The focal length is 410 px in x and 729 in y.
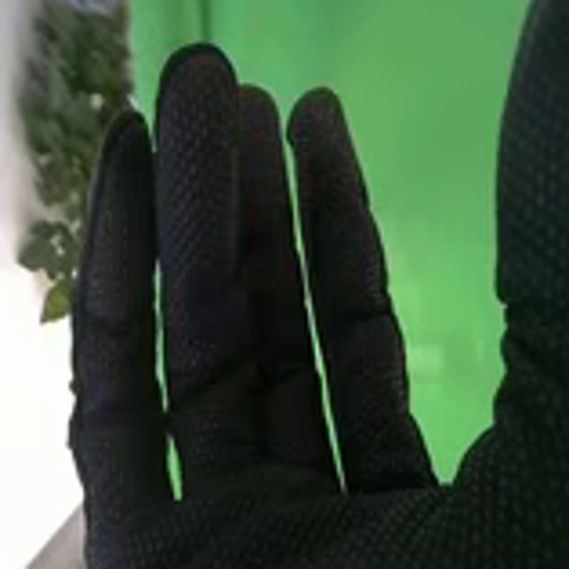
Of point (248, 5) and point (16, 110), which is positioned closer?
point (248, 5)

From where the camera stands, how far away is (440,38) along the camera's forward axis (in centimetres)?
109.4

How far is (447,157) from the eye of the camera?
1.126 m

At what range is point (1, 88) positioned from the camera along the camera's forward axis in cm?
246.4

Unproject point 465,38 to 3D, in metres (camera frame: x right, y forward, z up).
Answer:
(0.484, 1.086, 0.371)

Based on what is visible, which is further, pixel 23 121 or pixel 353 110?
pixel 23 121

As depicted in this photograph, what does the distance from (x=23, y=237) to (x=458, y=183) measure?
8.803 ft

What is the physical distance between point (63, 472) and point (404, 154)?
9.497 ft

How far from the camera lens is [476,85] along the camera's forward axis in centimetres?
109.5

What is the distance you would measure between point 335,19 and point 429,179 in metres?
0.363

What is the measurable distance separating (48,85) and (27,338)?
3.203 feet

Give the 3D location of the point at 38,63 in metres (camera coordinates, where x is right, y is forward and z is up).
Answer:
(-1.598, 2.596, 0.807)

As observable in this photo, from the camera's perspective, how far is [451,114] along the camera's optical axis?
111.1 centimetres

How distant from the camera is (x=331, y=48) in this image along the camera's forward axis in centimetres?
114.5

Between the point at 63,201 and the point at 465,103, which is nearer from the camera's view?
the point at 465,103

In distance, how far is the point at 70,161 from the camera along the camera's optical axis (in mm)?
2720

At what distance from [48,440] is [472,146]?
2.979 m

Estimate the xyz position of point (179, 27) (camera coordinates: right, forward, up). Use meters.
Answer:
(-0.320, 1.228, 0.441)

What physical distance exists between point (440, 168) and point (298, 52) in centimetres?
43.6

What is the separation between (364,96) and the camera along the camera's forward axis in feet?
3.750

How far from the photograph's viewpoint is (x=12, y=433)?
108.36 inches
